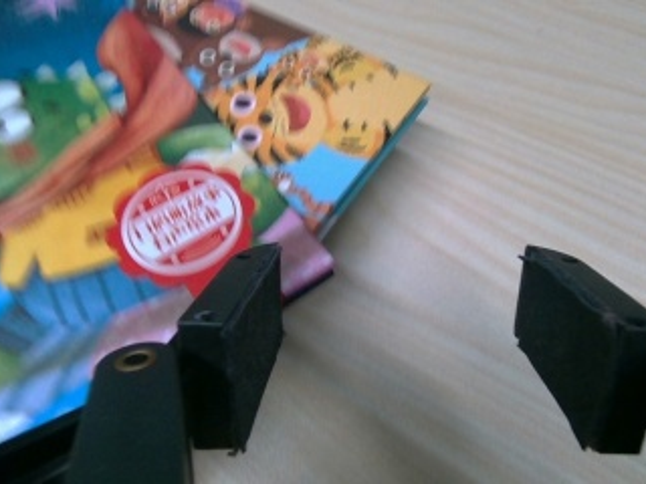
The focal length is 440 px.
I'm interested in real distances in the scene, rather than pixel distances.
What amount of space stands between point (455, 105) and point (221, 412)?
16.3cm

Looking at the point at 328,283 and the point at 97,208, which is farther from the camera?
the point at 328,283

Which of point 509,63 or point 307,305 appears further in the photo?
point 509,63

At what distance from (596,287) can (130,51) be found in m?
0.164

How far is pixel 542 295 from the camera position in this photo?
8.5cm

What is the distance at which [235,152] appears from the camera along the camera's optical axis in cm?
13.6

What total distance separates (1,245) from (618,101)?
0.230m

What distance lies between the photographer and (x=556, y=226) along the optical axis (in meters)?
0.154

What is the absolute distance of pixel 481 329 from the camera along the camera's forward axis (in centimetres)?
13.7

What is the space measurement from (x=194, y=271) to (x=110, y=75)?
95mm

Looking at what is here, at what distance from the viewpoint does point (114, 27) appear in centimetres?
16.7

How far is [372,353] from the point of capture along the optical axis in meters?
0.136

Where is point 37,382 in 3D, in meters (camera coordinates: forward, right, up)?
(0.088, -0.055, -0.027)

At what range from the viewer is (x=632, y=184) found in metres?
0.161

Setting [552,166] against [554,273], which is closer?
[554,273]

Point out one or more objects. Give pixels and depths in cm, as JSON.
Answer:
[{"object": "tiger-cover book", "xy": [180, 172], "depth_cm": 13.2}]

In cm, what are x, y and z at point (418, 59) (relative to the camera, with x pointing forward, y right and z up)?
(20.2, 4.5, 8.6)

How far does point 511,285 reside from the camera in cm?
14.4
